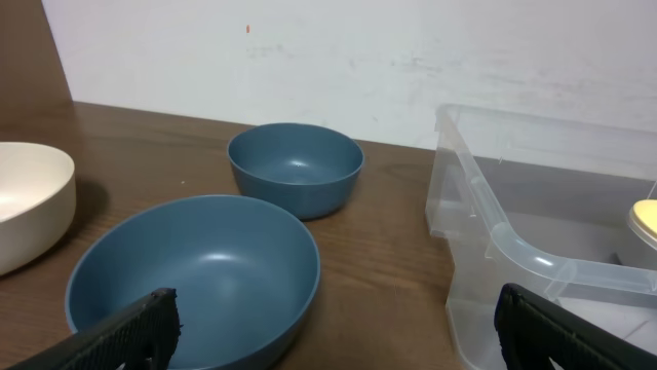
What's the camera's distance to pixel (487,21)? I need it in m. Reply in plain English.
Somewhere near 0.490 m.

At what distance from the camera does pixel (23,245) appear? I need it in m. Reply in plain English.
I'd say 0.269 m.

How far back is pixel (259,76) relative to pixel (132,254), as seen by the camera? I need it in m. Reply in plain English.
Around 0.302 m, I think.

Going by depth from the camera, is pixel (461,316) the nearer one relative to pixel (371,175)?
yes

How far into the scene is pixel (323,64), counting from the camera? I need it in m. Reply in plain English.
It's roughly 0.546 m from the lens.

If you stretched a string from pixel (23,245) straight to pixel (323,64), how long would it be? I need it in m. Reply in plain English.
About 0.442 m, straight-line.

